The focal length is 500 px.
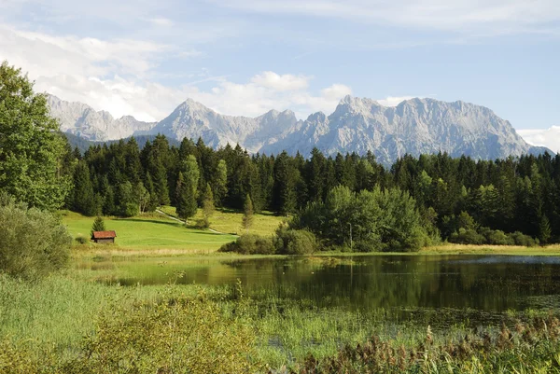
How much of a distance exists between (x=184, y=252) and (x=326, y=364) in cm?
6589

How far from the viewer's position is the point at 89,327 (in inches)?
770

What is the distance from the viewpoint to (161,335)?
10.0 metres

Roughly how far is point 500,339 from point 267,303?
18695 millimetres

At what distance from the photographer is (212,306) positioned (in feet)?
38.0

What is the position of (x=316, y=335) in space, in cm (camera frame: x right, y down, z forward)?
(153, 617, 2069)

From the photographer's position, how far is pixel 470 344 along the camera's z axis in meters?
13.3

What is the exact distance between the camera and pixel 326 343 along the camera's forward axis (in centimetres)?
1856

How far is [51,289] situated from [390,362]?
2189cm

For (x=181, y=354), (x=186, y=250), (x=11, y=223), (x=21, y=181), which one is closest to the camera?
(x=181, y=354)

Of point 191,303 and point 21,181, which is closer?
point 191,303

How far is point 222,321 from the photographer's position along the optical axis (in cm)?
1180

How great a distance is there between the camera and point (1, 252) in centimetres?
2655

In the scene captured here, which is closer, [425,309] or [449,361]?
[449,361]

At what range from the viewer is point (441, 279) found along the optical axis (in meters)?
43.3

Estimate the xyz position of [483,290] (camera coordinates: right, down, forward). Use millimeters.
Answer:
(14375, 7336, 35250)

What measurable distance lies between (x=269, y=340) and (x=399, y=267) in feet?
131

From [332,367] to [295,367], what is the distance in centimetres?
180

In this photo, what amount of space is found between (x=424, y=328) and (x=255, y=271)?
104 ft

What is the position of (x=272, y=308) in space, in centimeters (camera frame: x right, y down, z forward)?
(-44, 671, 2753)

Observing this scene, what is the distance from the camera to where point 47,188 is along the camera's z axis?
3791 cm

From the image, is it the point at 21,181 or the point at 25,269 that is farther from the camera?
the point at 21,181

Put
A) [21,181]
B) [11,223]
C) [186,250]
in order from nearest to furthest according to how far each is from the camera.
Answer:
[11,223] < [21,181] < [186,250]
